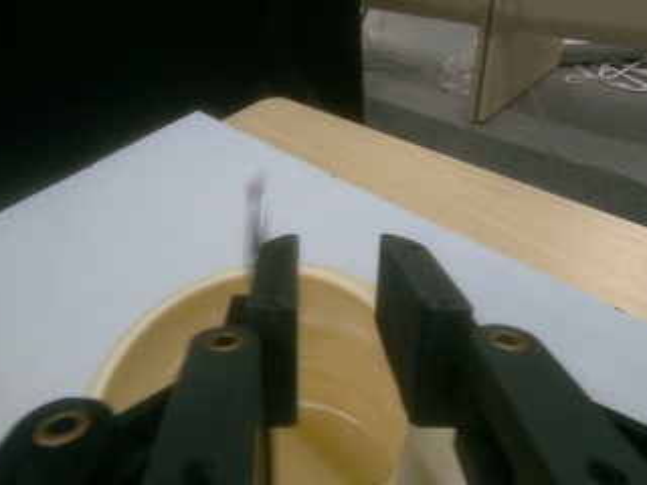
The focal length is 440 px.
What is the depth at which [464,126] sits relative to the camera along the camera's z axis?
167.0 centimetres

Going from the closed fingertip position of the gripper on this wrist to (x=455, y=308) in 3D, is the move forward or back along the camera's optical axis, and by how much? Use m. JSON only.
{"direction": "back", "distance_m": 0.034}

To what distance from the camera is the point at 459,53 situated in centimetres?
206.5

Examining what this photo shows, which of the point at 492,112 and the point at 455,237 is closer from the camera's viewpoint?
the point at 455,237

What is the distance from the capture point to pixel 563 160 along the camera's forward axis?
1.47m

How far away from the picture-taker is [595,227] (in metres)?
0.31

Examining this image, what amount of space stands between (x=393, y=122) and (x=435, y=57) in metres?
0.61

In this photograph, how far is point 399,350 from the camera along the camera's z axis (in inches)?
3.57

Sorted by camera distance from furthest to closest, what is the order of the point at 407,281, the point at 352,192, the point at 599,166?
the point at 599,166, the point at 352,192, the point at 407,281

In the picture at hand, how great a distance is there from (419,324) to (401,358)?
0.52 inches

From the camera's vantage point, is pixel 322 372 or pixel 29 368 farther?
pixel 29 368

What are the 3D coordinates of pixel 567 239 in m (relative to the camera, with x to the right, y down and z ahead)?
(0.162, -0.002, 0.302)

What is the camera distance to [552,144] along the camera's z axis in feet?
5.02

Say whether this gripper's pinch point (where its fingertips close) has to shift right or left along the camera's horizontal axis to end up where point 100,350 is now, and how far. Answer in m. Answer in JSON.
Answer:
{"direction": "left", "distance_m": 0.130}

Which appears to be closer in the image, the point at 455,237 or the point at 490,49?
the point at 455,237

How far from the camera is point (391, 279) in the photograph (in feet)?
0.32

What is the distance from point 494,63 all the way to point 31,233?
158.0 centimetres

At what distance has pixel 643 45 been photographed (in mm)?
1235

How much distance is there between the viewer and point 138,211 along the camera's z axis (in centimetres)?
33.9

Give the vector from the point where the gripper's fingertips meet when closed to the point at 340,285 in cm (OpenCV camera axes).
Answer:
(0.2, 0.3, 0.7)

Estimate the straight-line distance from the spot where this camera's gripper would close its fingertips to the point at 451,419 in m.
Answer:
0.04

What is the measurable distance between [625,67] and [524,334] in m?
2.29

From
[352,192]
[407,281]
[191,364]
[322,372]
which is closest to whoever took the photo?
[191,364]

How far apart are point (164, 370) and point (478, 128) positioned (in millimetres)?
1707

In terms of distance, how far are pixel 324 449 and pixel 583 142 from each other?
5.423 feet

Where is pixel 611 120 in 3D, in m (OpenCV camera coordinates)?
(1.012, -0.431, 1.599)

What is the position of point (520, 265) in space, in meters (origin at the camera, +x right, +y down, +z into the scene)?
(0.114, 0.014, 0.261)
